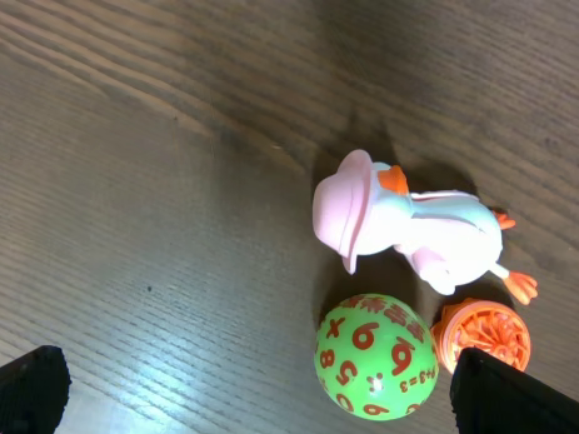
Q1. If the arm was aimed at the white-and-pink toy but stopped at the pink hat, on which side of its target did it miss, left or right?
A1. left

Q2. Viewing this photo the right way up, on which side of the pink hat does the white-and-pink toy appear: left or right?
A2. right

